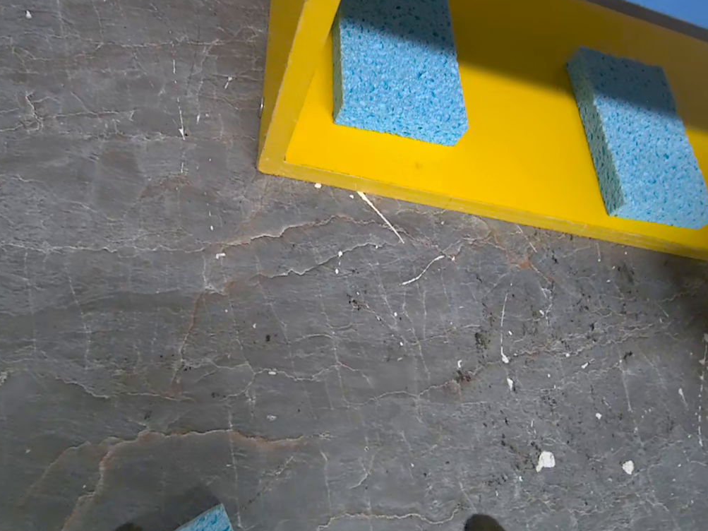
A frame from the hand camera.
I'm trying to figure out how much farther back the spot at x=697, y=419 is than the side panel at x=313, y=23. Any idea?
Options: 2.4 inches | 4.8 inches
4.8 inches
I'm trying to figure out how much farther back the spot at x=494, y=99 is than the spot at x=481, y=498. Any idea?
Options: 3.8 inches | 7.1 inches
3.8 inches
I'm trying to figure out how much farther back the spot at x=344, y=161 is than the spot at x=78, y=245. Any idea?
Options: 6.4 inches | 2.2 inches | 3.8 inches | 1.3 inches
2.2 inches
What's the camera depth reading for the spot at x=495, y=44?
Options: 8.0 inches | 13.6 inches | 2.8 inches | 4.7 inches
13.6 inches
Find the depth of the spot at x=517, y=113.
Options: 25.2 inches | 12.8 inches | 6.6 inches | 3.3 inches
12.8 inches
How far is the spot at x=78, y=245 located from the side panel at x=313, y=23?
Options: 2.6 inches | 5.3 inches
5.3 inches
